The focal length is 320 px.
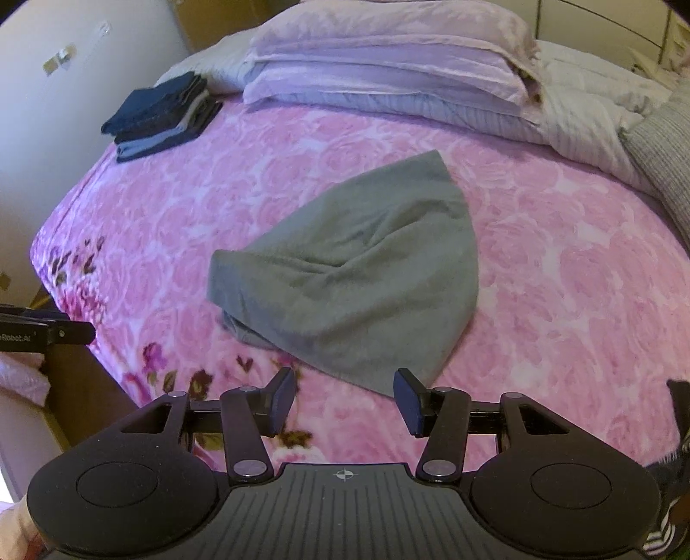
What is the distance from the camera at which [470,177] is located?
512mm

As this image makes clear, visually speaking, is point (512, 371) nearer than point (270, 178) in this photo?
Yes

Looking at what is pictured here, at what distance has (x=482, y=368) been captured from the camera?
0.348 m

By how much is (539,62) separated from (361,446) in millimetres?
865

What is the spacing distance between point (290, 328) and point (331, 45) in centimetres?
62.1

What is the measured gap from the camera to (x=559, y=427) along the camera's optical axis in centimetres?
6.8

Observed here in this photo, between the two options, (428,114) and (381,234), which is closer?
(381,234)

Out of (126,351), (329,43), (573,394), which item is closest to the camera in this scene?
(573,394)

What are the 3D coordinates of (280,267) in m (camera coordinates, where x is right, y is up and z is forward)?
(-0.095, 0.046, 0.448)

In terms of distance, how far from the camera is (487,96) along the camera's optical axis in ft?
1.578

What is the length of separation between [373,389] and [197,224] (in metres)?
0.446

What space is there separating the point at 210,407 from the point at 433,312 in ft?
1.077

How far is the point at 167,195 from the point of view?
627mm

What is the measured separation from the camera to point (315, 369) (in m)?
0.379

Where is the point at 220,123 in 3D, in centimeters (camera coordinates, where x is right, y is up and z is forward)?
(-36.3, 50.4, 76.5)

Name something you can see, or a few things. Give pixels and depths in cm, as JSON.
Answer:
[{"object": "pink rose-patterned bedspread", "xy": [581, 301], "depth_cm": 36.2}, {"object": "grey garment", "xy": [357, 275], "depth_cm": 42.4}]

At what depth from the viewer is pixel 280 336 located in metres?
0.392

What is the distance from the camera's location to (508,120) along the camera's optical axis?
495 mm
